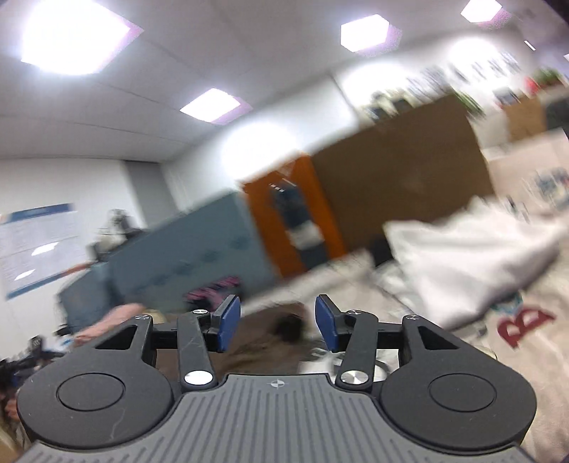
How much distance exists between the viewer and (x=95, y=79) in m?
1.702

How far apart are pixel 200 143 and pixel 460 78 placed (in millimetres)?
4324

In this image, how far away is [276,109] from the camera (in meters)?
3.741

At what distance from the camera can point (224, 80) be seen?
2.823 meters

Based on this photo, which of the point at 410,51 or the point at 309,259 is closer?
the point at 309,259

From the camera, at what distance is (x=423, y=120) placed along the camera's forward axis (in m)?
0.471

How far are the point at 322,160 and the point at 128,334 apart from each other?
0.574m

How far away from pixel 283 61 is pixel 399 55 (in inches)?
70.09

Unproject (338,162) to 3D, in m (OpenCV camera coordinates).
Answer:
(0.130, -0.172, 0.578)

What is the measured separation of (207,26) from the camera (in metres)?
1.839

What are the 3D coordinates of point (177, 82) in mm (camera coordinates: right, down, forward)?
(-1157, -1744, 2447)

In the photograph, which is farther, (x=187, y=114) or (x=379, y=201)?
(x=187, y=114)

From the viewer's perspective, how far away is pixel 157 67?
2.050 metres

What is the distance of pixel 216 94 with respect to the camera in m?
3.032

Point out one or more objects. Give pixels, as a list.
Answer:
- brown garment (270, 335)
- table cover (516, 342)
- white garment (473, 256)

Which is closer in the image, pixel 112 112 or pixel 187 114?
pixel 112 112

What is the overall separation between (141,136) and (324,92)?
269.7cm

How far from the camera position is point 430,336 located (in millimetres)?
75
